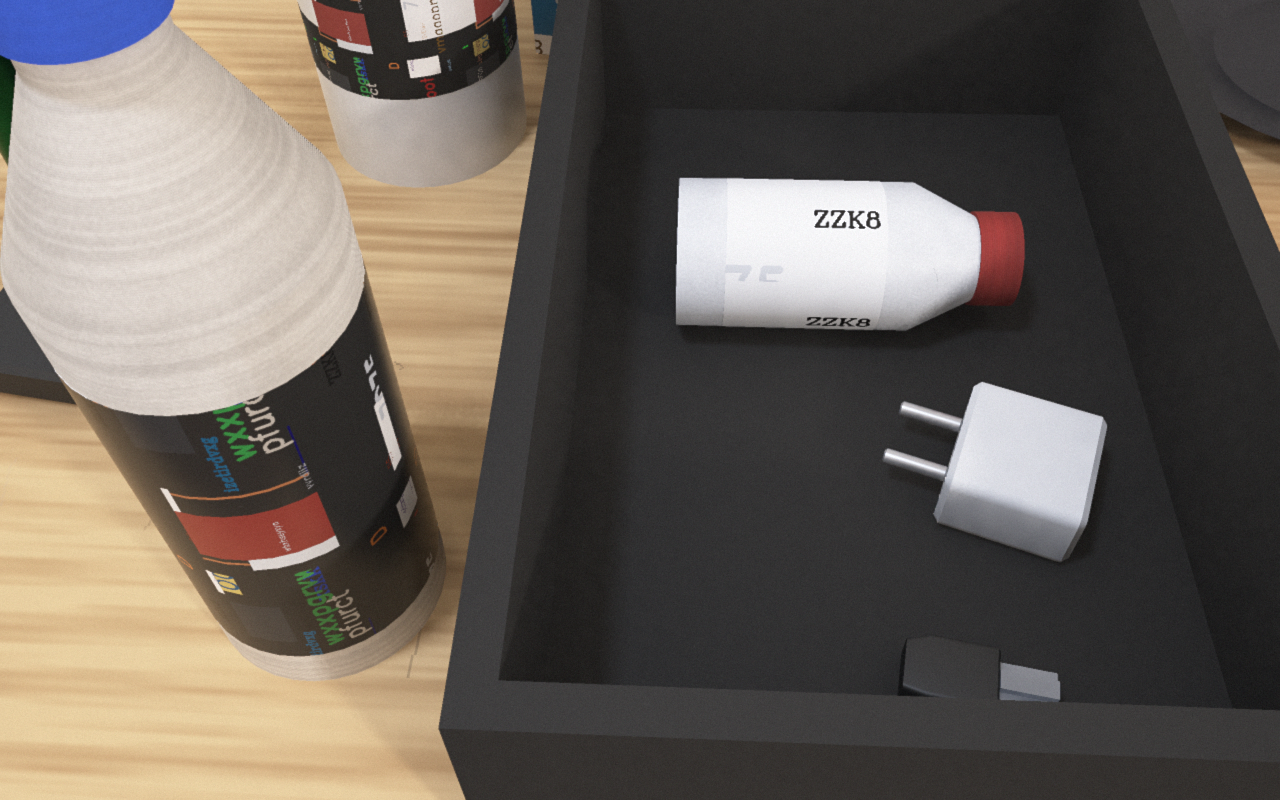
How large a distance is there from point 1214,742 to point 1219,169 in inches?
6.83

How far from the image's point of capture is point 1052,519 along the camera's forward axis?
1.009 ft

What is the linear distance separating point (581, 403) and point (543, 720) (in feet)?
0.50

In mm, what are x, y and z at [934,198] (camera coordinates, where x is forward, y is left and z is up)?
(354, -92, 63)

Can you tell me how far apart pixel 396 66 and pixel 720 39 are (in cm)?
12.2

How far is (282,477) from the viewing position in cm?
23.8

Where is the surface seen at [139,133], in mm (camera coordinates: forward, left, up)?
(187, 82, 44)

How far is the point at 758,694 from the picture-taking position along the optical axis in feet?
0.73

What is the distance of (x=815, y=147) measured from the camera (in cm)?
43.8

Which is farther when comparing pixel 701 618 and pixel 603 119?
pixel 603 119

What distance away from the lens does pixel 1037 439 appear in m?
0.32

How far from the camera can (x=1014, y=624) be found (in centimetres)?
31.1

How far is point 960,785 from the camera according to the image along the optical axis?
0.753 feet

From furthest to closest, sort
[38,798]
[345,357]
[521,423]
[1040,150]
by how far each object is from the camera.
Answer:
[1040,150], [38,798], [521,423], [345,357]

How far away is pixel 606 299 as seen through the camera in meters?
0.39

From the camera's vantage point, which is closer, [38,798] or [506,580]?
[506,580]

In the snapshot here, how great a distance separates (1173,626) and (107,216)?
0.28 metres

